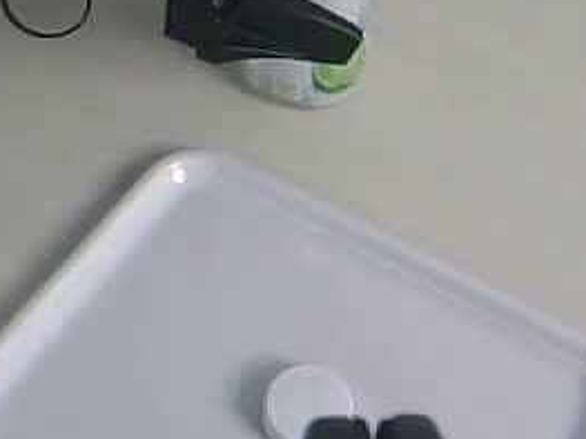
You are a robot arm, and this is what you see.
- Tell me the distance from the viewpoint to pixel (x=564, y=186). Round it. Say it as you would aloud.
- fifty-six centimetres
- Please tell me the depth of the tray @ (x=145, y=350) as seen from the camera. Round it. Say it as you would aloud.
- fifty centimetres
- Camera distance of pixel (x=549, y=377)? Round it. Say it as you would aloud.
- forty-nine centimetres
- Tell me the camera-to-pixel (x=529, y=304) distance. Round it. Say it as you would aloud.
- fifty-two centimetres
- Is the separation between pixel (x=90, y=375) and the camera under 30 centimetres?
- no
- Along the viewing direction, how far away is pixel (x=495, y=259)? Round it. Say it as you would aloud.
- fifty-three centimetres
